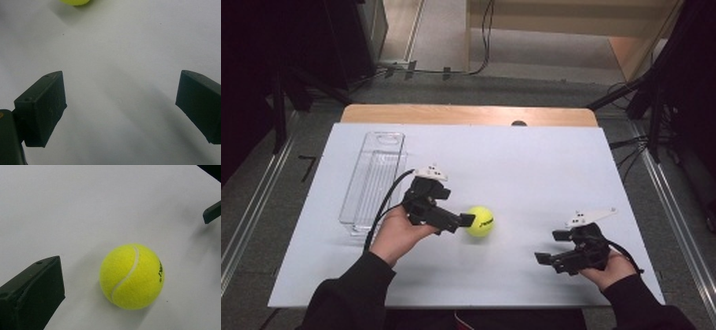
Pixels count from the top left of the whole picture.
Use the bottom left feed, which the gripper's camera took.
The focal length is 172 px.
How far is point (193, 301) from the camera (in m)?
0.229
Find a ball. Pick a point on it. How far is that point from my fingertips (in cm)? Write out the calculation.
Where the fingertips would meet: at (144, 262), depth ≈ 11.2 cm
Ball: at (132, 277), depth ≈ 14.7 cm
Ahead = object depth - fingertip depth = 14.7 - 11.2 = 3.5 cm
Right of the fingertips ≈ -0.8 cm
Down from the fingertips ≈ 1.4 cm
Straight-line distance = √(ahead² + right² + down²) = √(3.5² + (-0.8)² + 1.4²) = 3.9 cm
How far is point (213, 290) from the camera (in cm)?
25.0
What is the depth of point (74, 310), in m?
0.177
